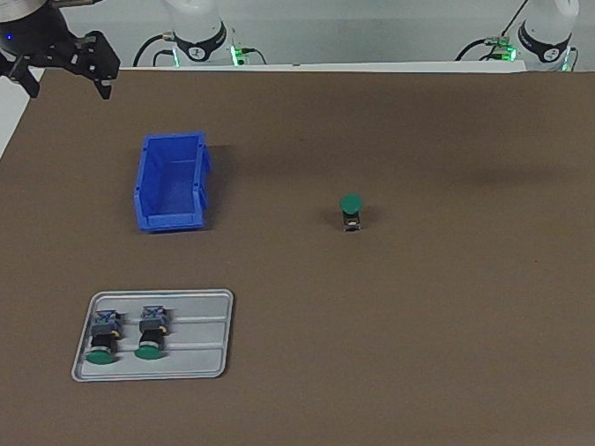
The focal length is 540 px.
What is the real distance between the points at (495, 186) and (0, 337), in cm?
90.2
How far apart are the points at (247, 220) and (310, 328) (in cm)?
24.4
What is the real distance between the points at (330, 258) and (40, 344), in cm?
48.5
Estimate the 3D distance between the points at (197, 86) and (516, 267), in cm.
78.1
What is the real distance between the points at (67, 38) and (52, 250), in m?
0.504
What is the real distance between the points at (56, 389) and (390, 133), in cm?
73.7
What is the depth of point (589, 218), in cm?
102.2
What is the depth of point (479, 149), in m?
1.121
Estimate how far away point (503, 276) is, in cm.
95.6
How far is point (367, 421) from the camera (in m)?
0.814
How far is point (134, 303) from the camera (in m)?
0.911
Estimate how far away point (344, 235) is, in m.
0.994
